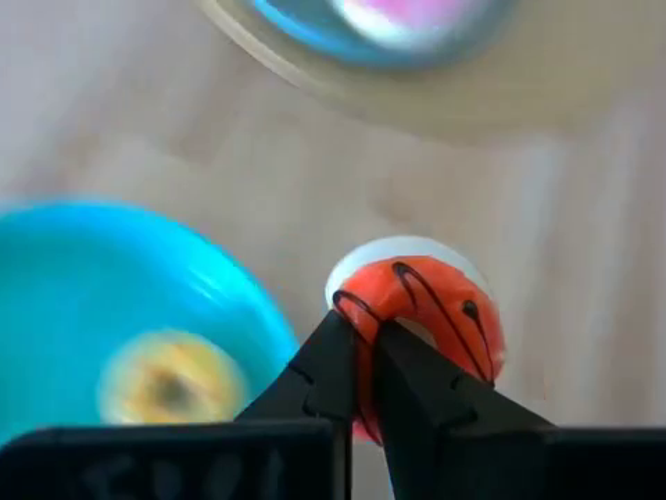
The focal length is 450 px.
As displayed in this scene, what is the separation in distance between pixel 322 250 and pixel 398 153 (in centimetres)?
7.2

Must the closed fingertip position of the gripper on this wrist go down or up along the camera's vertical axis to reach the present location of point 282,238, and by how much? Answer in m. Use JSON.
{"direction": "up", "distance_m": 0.026}

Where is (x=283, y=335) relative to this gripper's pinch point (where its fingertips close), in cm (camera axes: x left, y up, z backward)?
(2.9, -1.5, -7.5)

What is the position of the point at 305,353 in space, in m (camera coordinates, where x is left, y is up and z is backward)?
(0.005, -0.019, -0.082)

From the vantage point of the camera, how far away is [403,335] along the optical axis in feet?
0.31

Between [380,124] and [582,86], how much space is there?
0.14 m

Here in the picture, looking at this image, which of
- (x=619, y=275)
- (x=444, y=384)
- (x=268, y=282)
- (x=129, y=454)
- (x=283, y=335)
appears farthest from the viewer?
(x=619, y=275)

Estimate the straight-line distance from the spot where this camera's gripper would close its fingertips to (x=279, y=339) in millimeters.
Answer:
84

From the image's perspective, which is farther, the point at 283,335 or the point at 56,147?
the point at 56,147

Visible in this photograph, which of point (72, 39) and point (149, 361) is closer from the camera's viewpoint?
point (149, 361)

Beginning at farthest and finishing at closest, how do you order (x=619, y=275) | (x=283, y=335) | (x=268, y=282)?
(x=619, y=275)
(x=268, y=282)
(x=283, y=335)

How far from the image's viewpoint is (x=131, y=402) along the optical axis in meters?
0.18

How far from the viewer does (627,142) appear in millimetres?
280

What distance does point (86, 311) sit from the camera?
0.20 m

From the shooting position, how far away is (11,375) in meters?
0.19

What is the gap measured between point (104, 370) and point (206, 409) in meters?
0.05

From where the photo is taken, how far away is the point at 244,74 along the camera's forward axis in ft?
0.82

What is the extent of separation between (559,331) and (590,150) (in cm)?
11.5

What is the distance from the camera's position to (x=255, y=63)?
0.829 ft

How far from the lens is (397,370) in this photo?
7.8 cm

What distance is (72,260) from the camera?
0.20 metres

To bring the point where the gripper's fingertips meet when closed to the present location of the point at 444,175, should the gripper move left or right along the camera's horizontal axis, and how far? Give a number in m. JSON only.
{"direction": "right", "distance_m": 0.054}

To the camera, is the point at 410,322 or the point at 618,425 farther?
the point at 618,425

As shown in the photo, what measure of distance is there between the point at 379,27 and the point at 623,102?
0.543 feet

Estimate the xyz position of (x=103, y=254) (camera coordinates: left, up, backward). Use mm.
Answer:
(105, -2, -202)

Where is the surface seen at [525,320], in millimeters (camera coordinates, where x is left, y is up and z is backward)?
(-101, -37, -237)

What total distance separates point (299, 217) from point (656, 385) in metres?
0.21
